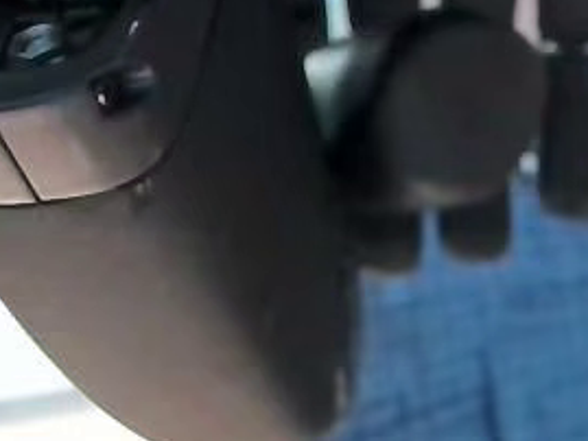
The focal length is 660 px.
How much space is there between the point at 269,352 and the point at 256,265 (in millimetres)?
11

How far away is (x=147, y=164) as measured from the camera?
55 millimetres

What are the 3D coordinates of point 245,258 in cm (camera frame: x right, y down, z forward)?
(-0.4, 0.4, 6.5)

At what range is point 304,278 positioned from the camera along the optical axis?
0.237 ft

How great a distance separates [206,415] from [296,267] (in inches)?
0.86

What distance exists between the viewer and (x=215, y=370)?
0.242ft

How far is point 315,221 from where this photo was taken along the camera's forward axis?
72mm

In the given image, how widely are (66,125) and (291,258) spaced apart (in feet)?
0.088

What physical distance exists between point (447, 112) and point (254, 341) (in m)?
0.034

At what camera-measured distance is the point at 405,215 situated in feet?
0.318

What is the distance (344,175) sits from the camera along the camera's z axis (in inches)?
3.24

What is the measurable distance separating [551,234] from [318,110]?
0.656 feet

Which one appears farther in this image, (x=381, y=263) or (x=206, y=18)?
(x=381, y=263)

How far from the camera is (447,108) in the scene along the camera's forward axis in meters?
0.077

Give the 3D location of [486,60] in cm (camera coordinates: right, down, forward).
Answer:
(2.3, -2.0, 7.7)

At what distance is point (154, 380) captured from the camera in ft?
0.253

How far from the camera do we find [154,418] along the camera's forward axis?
83 mm

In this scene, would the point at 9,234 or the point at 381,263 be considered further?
the point at 381,263

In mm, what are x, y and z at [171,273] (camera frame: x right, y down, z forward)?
(-11, 5, 63)
